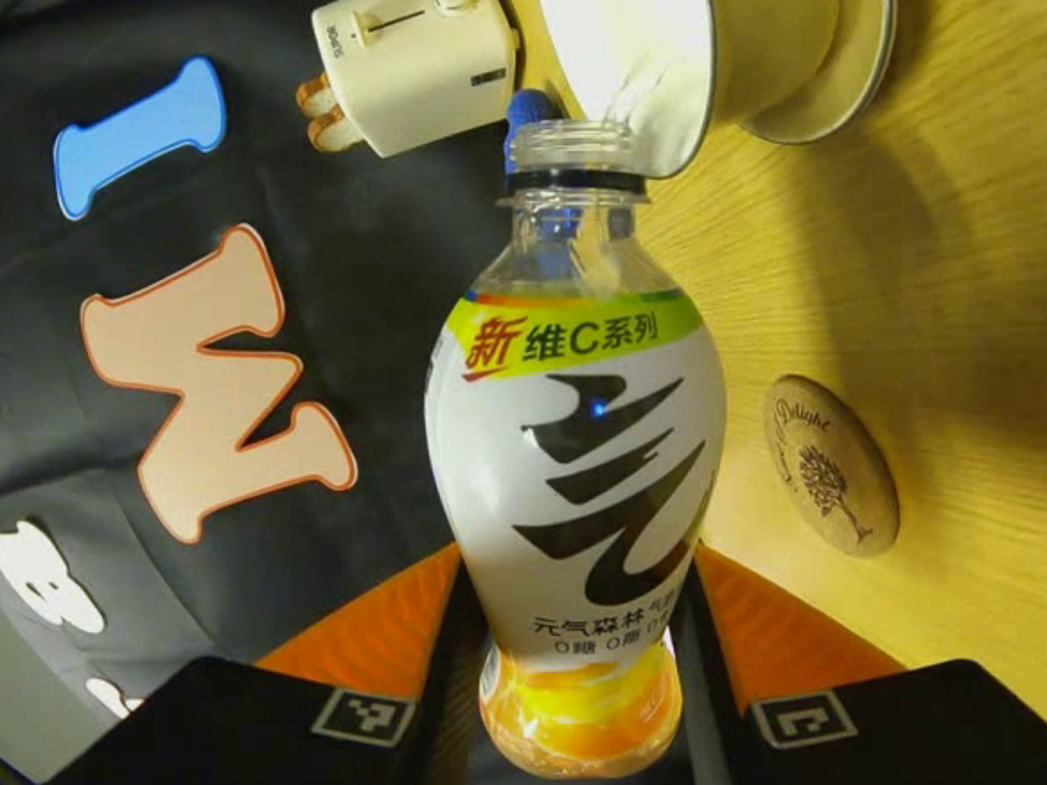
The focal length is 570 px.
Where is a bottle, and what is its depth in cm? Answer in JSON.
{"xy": [573, 376], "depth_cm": 8.5}
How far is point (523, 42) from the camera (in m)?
0.417
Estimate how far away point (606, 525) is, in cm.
8.7
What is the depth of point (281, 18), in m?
0.640
